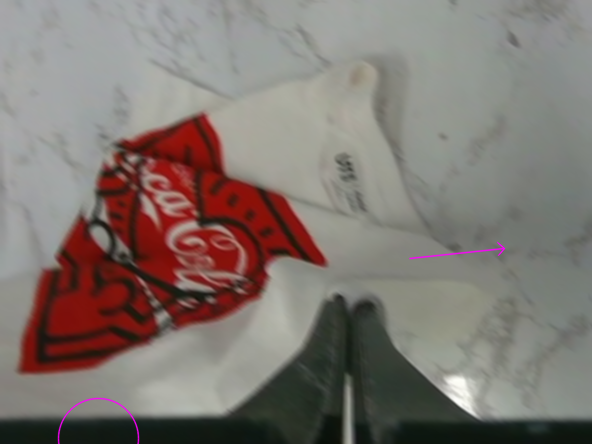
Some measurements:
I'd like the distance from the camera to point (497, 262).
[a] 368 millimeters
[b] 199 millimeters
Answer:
a
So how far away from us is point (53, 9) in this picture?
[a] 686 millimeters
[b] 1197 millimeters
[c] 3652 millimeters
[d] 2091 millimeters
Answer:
a
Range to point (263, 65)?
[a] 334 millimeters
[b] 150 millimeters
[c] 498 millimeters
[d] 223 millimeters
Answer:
c
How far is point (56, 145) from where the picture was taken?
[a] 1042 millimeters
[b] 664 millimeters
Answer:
b
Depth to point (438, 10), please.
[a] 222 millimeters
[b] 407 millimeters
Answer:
b
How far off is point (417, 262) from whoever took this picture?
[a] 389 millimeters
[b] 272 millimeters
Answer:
a
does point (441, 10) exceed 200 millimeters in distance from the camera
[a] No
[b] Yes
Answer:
b
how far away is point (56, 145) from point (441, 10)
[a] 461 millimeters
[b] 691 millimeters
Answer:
a
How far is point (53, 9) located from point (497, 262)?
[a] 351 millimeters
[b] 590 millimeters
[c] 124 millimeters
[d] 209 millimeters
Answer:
b
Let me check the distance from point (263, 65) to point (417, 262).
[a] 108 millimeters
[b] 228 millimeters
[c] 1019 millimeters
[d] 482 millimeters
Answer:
b
